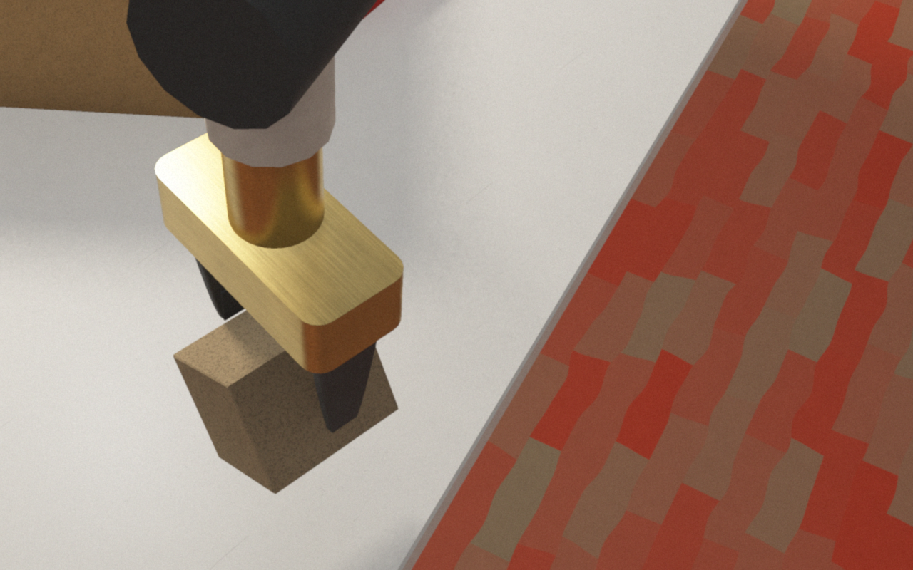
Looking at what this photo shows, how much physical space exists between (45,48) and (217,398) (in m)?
0.384

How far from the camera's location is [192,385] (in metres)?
0.744

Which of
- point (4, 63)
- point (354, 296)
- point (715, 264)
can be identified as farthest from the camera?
point (715, 264)

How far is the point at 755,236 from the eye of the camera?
2195 millimetres

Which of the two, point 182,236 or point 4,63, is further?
point 4,63

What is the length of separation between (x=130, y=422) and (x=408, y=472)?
17.8 centimetres

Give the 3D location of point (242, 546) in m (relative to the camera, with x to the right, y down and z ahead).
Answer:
(-0.127, 0.155, 0.811)

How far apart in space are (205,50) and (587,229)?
1.683 ft

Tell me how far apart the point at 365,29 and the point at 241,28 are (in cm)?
61.8

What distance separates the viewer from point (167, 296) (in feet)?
3.030

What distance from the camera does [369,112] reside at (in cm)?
105.3

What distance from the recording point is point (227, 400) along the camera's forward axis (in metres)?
0.709

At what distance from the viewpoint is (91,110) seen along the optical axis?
40.38 inches

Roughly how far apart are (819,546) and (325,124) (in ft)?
4.717

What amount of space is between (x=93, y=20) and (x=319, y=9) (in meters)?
0.491

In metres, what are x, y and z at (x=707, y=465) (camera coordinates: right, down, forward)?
(0.351, 0.253, 1.911)

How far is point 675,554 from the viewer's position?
5.964ft

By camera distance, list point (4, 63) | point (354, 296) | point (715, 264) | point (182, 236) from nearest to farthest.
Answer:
1. point (354, 296)
2. point (182, 236)
3. point (4, 63)
4. point (715, 264)

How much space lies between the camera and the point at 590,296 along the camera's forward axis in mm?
2087

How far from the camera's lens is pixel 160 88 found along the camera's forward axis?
39.72 inches

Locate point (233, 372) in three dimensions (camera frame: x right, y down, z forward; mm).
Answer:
(-116, 46, 708)

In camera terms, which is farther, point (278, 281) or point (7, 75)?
point (7, 75)

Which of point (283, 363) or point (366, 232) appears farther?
point (283, 363)
